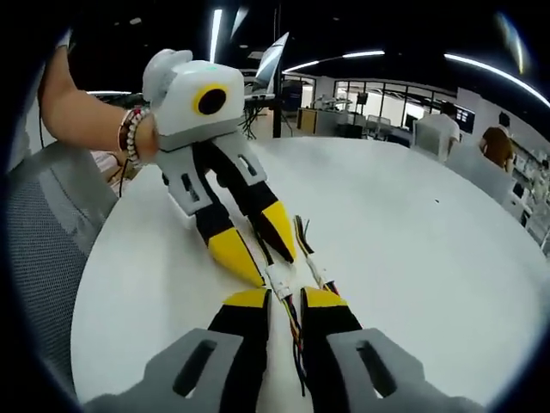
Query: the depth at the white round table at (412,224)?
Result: about 0.214 metres
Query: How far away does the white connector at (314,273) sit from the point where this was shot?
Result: about 0.150 metres
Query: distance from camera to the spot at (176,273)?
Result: about 0.139 metres
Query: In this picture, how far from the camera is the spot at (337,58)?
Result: about 3.785 metres
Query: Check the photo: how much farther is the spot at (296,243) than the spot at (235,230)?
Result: about 0.056 metres
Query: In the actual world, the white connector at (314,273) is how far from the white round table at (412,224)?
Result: about 0.179 metres
